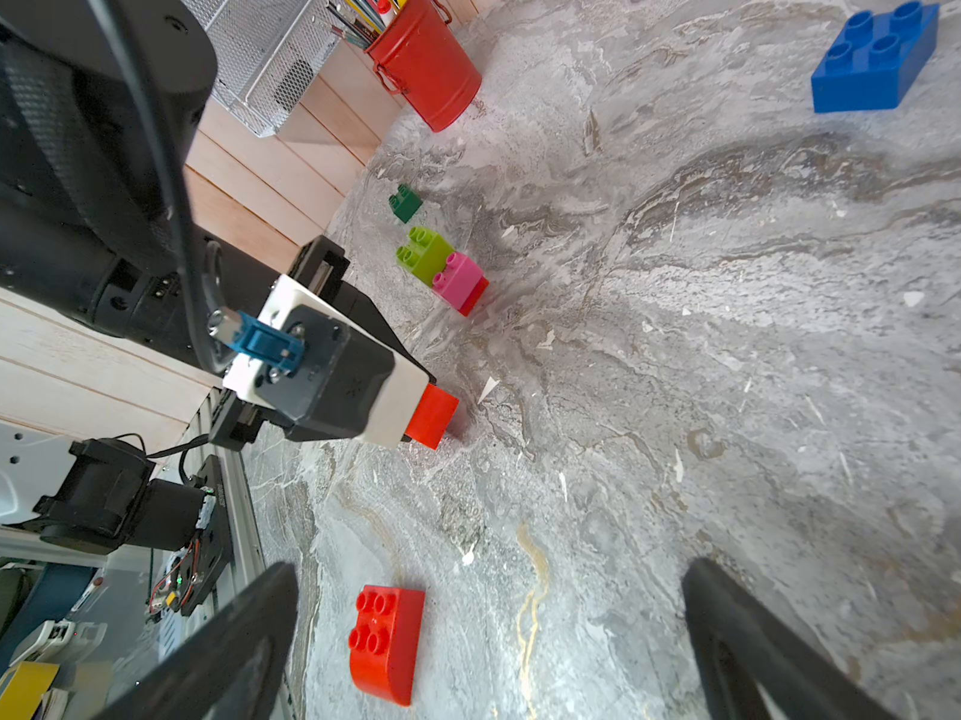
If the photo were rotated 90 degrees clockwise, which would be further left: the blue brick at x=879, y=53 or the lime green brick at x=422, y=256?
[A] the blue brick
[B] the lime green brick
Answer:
[B] the lime green brick
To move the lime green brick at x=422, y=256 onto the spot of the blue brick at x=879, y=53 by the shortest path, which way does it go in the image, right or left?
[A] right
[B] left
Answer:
[A] right
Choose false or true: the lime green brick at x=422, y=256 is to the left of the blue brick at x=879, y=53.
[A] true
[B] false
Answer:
[A] true
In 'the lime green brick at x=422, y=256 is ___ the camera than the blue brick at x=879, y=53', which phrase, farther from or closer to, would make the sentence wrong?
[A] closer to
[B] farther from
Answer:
[A] closer to
